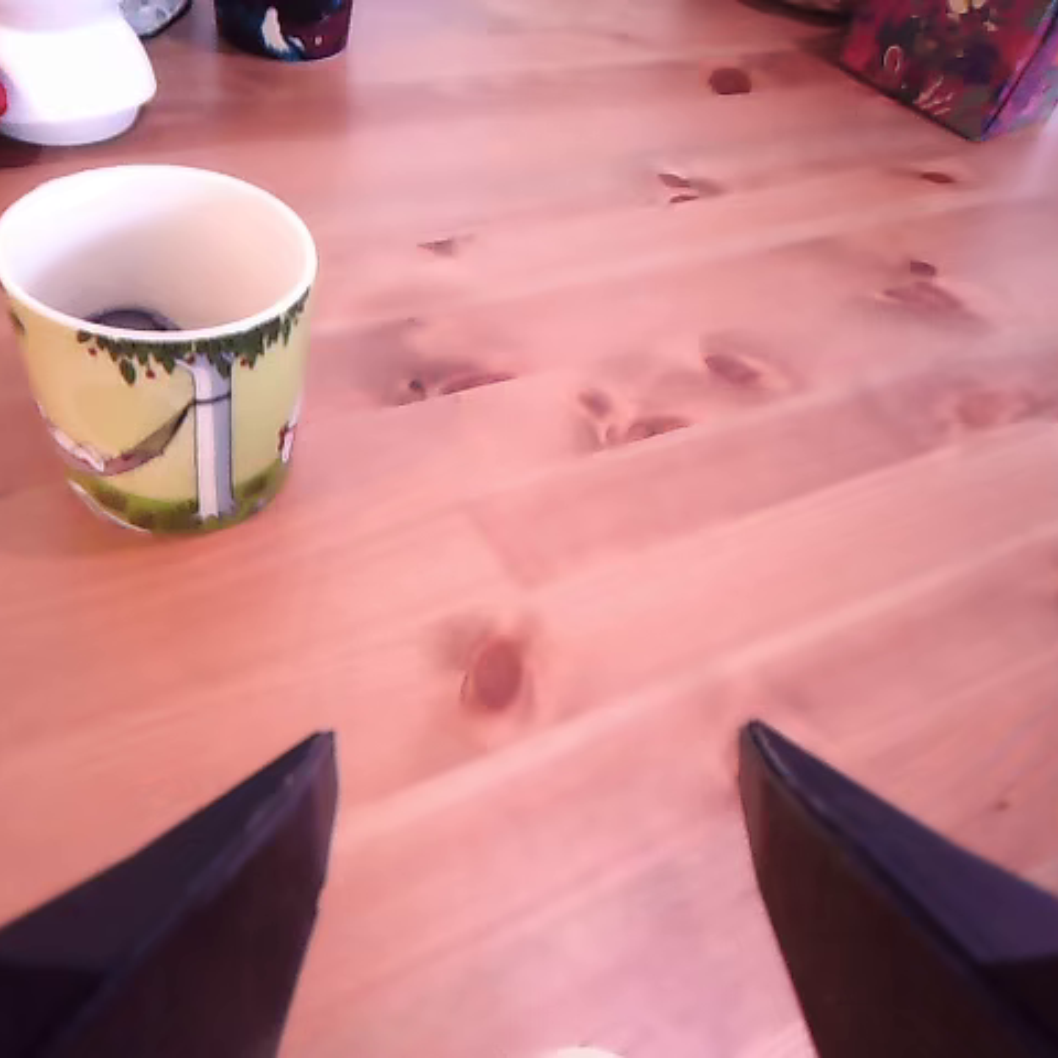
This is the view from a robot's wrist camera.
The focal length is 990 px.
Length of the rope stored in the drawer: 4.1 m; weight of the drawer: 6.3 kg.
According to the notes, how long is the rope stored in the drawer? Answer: The rope stored in the drawer is 4.1 m long.
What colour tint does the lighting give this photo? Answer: The photo has a warm pinkish tint.
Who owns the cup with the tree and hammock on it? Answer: I can't tell from the photo who owns that cup.
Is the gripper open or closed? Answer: It's open.
What is the length of the cup at <159, 340> at its widest or tallest, whichever is longer, in cm? Answer: 11
